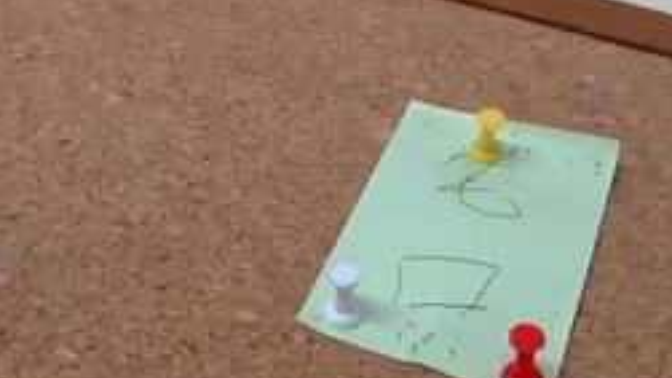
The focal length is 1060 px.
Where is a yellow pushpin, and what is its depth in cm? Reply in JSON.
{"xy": [488, 132], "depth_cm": 24.1}
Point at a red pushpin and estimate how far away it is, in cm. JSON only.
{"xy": [520, 357], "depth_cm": 19.2}
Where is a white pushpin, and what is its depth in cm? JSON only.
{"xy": [341, 296], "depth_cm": 20.5}
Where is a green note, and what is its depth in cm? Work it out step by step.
Pixel: (464, 245)
Edge pixels: (358, 202), (584, 277)
Size in the image = sqrt((584 - 358)**2 + (277 - 202)**2) = 238 px
True size ~ 5.0 cm
Depth = focal length * true size / size in the image = 1060 * 5.0 / 238 = 22.3 cm
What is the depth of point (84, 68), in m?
0.268
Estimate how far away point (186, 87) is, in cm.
26.3
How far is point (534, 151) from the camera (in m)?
0.244
